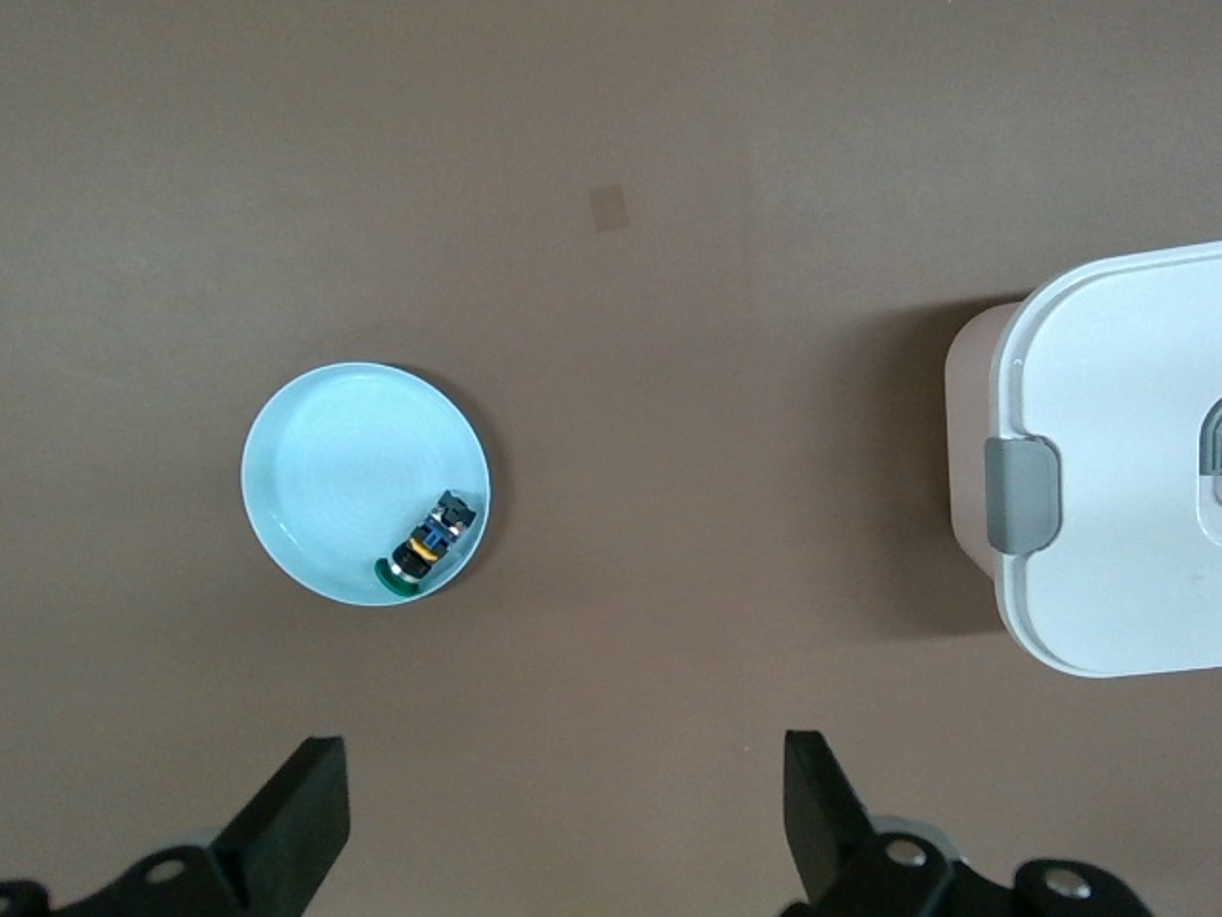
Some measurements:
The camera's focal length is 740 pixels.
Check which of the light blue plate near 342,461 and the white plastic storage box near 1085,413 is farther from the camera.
The light blue plate.

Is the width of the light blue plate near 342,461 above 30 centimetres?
No.

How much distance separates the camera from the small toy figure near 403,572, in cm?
54.3 centimetres.

